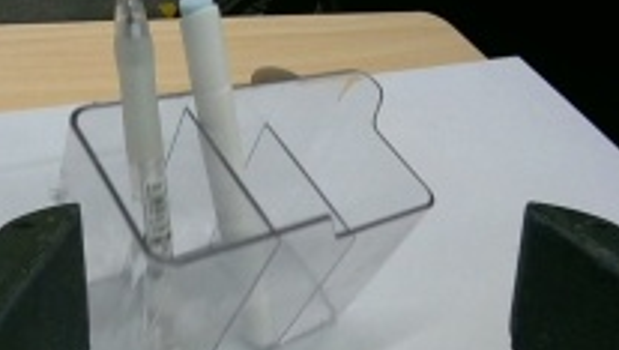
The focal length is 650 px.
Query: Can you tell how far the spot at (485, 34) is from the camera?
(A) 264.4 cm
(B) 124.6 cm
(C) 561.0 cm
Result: (B) 124.6 cm
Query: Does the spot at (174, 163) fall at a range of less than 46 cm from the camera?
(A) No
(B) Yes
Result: (B) Yes
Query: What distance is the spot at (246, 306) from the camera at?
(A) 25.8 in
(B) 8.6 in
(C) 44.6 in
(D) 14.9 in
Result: (B) 8.6 in
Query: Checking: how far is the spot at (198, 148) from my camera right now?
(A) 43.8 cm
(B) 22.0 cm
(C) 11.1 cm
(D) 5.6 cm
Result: (B) 22.0 cm
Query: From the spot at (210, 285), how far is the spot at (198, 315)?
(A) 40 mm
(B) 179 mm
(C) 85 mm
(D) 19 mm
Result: (D) 19 mm
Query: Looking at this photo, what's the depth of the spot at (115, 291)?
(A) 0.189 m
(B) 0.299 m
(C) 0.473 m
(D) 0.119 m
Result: (A) 0.189 m
